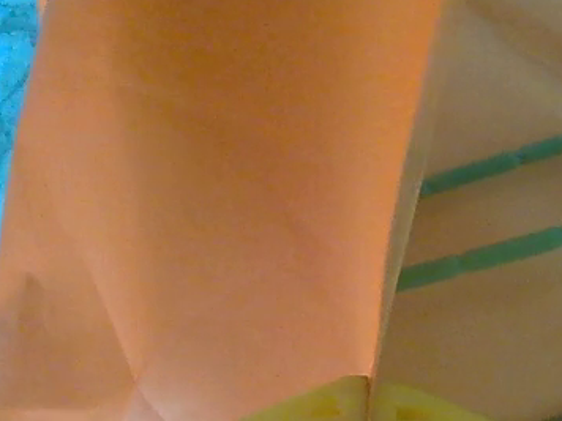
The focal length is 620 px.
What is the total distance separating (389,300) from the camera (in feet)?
0.490

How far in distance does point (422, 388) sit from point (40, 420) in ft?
0.319

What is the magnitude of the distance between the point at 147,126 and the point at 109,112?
0.044 feet

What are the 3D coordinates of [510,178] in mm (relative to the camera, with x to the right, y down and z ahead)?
(57, -8, 149)

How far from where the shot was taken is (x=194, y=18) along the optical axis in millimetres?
184

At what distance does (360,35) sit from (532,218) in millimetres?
67

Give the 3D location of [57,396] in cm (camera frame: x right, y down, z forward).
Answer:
(-5.6, 4.7, 16.9)

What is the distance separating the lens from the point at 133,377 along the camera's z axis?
16.4 centimetres

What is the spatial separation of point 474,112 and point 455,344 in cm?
5.9

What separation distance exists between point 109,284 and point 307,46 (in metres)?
0.083

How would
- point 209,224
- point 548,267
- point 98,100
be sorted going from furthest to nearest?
point 98,100, point 209,224, point 548,267

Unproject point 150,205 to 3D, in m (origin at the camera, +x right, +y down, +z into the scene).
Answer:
(-0.035, -0.002, 0.174)

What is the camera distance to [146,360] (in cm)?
16.4

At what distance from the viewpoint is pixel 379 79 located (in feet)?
0.530

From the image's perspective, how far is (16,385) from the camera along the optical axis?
17.3cm

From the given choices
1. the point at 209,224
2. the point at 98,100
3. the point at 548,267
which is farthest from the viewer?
the point at 98,100

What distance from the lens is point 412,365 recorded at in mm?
145

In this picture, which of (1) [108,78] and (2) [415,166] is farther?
(1) [108,78]

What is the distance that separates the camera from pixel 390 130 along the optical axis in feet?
0.519

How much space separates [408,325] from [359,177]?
0.127 ft

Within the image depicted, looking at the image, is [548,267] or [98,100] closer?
[548,267]

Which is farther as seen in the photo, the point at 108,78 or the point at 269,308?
the point at 108,78

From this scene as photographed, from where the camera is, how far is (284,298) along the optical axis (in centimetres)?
15.5
